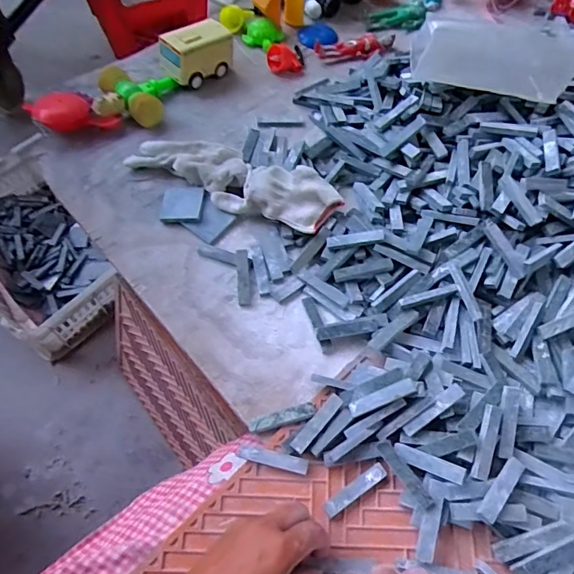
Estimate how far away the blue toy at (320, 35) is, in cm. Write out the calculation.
Opposite edges: (298, 39), (335, 31)
Physical size ≈ 6.0 cm
Apparent size = √((335 − 298)² + (39 − 31)²) = 38 px
Focal length ≈ 460 px
Depth = focal length × physical size / apparent size = 460 × 6.0 / 38 = 72.6 cm
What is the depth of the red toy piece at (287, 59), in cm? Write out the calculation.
Opposite edges: (266, 59), (303, 59)
Physical size ≈ 5.5 cm
Apparent size = 303 − 266 = 37 px
Depth = focal length × physical size / apparent size = 460 × 5.5 / 37 = 68.4 cm
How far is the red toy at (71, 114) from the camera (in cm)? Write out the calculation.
Opposite edges: (30, 116), (120, 116)
Physical size ≈ 10.7 cm
Apparent size = 120 − 30 = 90 px
Depth = focal length × physical size / apparent size = 460 × 10.7 / 90 = 54.7 cm
